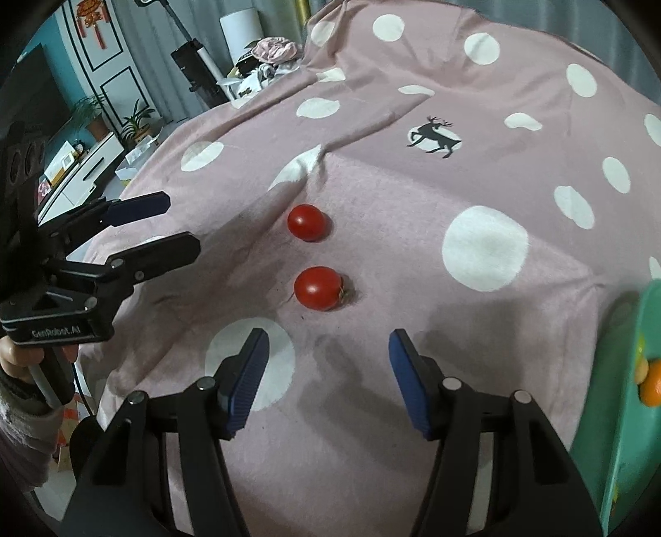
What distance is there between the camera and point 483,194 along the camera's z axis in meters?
0.207

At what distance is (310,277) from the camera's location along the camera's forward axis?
0.533 ft

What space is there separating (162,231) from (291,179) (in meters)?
0.167

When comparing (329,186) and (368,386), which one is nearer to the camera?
(368,386)

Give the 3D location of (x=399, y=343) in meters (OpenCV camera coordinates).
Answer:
(0.029, 0.032, 0.105)

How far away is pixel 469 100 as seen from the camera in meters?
0.322

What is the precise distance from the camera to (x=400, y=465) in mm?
112

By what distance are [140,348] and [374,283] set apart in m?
0.185

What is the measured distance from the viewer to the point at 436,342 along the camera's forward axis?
0.151 meters

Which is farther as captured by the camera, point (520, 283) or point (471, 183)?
point (471, 183)

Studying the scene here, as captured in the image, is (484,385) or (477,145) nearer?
(484,385)

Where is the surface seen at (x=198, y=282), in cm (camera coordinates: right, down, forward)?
(-9.8, 0.9, 16.7)

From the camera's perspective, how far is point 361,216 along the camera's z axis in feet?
0.679

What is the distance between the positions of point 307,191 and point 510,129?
0.327m

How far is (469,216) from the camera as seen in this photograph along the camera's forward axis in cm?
16.9

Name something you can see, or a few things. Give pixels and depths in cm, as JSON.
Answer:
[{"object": "pink dotted cloth", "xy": [475, 351], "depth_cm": 14.2}]

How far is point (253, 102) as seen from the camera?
0.357 m

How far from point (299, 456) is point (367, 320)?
10.1 centimetres
